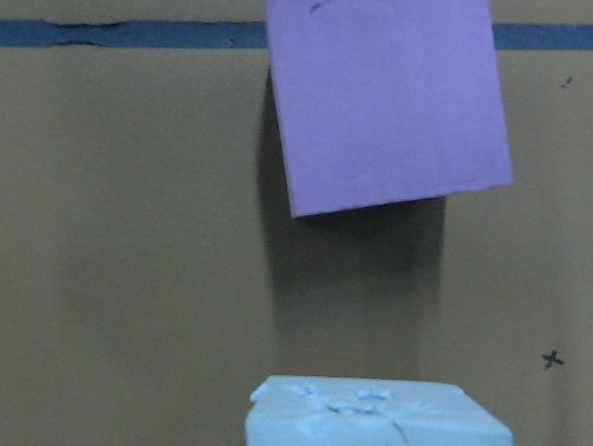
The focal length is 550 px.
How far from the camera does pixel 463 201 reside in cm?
20.7

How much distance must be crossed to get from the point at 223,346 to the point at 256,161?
6.9cm

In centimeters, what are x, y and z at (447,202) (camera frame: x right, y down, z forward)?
(5.7, -0.8, 20.7)

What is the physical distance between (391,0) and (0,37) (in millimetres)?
144

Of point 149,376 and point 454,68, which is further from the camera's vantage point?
point 149,376

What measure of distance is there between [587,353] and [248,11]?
184 millimetres

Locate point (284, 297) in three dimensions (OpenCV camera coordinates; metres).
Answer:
(-0.005, 0.028, 0.204)

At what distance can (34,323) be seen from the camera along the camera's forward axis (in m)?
0.201

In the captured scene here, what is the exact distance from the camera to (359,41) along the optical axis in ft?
0.478

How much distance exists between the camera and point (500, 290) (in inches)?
8.16

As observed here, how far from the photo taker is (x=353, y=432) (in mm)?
118

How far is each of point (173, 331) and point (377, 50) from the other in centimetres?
12.3

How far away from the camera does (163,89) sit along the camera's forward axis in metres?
0.202

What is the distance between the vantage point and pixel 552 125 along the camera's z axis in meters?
0.208

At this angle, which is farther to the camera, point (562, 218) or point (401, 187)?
point (562, 218)

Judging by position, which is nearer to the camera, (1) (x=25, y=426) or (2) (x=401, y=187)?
(2) (x=401, y=187)

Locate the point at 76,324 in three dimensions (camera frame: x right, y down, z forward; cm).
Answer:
(-8.0, 3.7, 20.2)

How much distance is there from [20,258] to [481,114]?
6.50 inches

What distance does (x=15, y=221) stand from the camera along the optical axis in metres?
0.201

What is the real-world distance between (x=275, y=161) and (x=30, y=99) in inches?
3.61

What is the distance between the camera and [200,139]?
0.203 m
